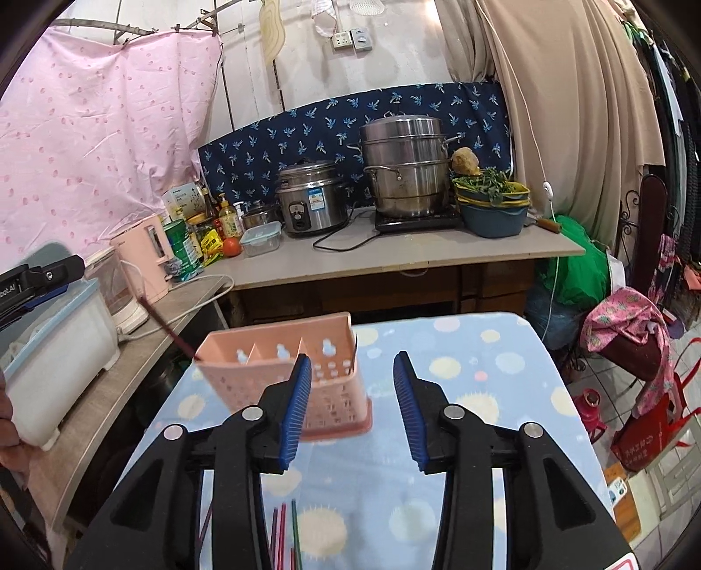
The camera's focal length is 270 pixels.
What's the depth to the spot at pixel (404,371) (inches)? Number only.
4.1
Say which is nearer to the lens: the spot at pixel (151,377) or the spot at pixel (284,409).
spot at pixel (284,409)
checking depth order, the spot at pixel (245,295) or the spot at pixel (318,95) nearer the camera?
spot at pixel (245,295)
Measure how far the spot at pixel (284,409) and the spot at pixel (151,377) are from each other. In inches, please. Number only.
28.7
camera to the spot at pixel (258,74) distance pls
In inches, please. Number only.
37.3
